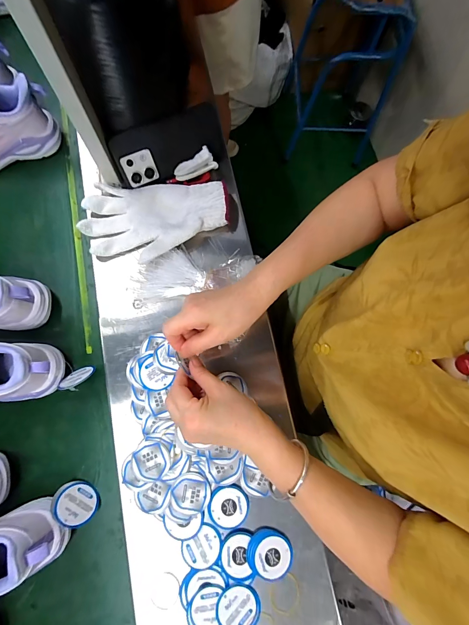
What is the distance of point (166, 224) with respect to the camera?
44.3 centimetres

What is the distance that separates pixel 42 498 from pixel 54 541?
6.1cm

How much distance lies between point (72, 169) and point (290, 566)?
0.659m

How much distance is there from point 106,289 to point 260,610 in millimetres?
450

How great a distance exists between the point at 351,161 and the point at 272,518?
1.544 m

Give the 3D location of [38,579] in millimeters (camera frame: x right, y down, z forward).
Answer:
(-241, 330, 365)

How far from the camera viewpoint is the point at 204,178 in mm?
462

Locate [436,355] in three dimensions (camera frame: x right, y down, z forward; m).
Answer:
(0.164, 0.035, 0.241)

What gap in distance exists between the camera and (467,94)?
119.5 cm

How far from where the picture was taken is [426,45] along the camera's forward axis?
103.1 cm

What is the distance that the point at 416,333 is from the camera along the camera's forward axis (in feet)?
0.878

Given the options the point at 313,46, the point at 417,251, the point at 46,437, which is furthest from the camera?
the point at 313,46

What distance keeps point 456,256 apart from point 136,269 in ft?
1.235

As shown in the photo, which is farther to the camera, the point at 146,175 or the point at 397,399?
the point at 146,175

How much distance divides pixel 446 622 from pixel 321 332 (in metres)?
0.257

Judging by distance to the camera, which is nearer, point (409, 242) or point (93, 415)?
point (409, 242)

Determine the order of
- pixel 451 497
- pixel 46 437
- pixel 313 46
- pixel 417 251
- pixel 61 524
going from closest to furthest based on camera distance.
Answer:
pixel 451 497 → pixel 417 251 → pixel 61 524 → pixel 46 437 → pixel 313 46

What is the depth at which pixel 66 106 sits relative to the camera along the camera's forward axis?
12.85 inches

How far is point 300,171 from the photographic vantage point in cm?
144.3

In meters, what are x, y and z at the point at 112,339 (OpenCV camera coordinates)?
(-0.171, 0.038, 0.416)

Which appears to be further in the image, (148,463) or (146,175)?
(146,175)

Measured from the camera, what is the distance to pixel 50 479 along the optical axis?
0.395 metres

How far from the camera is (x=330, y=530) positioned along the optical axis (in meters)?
0.290
